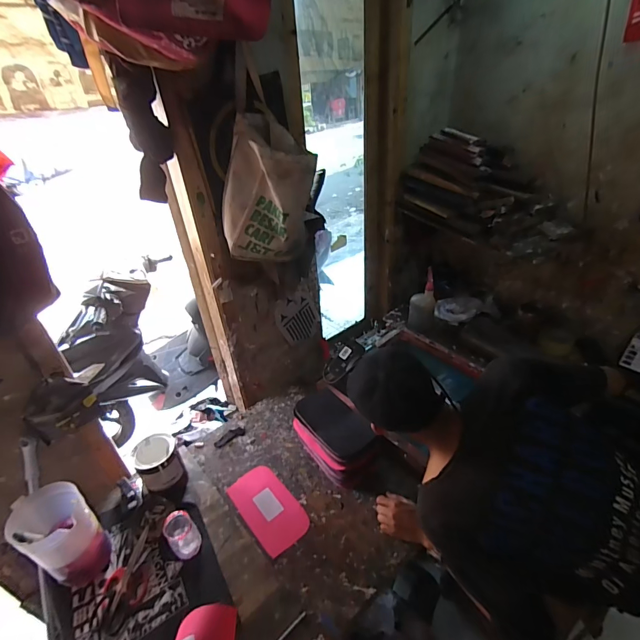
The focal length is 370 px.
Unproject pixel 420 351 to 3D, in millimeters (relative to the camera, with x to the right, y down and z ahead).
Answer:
(379, 120, 1402)

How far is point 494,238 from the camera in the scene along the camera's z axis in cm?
125.2

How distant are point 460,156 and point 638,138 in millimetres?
492

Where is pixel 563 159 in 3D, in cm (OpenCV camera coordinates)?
(82.6, -54.5, 126.1)

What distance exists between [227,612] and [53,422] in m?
0.61

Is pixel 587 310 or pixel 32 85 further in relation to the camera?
pixel 32 85

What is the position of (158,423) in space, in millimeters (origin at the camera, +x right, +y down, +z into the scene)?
(-922, 594, 2128)

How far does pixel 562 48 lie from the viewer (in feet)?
3.71

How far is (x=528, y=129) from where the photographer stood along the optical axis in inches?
51.84

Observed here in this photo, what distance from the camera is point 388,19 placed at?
3.790ft

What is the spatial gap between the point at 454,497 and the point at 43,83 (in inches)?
98.83

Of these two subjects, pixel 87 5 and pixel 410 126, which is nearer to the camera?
pixel 87 5

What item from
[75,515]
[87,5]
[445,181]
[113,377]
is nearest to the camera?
[87,5]

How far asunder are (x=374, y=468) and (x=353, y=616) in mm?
328

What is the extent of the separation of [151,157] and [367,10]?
829 millimetres

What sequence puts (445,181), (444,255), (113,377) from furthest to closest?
(444,255) > (113,377) > (445,181)

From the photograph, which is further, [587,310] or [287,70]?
[587,310]

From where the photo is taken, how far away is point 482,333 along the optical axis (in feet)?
5.17

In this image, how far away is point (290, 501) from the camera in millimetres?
974

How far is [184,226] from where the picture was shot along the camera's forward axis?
104.8 centimetres

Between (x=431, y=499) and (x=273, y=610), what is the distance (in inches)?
15.79

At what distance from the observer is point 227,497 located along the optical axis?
3.269 ft

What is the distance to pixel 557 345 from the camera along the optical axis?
4.514 feet
